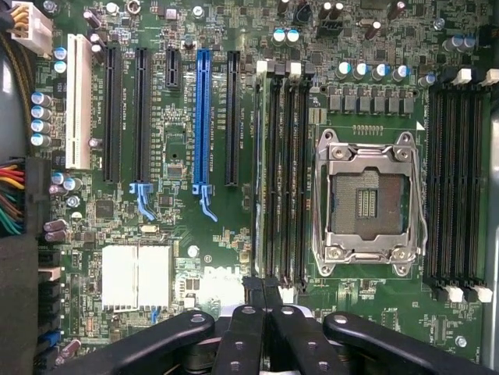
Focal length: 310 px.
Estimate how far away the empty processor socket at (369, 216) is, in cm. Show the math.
True span ≈ 8.3 cm
Endpoints: (369, 263), (371, 144)
Span in the image = √((371 − 369)² + (263 − 144)²) = 119 px
Distance = focal length × true span ÷ span in the image = 310 × 8.3 ÷ 119 = 21.6 cm
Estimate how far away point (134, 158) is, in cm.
20.6
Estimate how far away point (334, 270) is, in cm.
21.9
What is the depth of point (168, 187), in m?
0.21
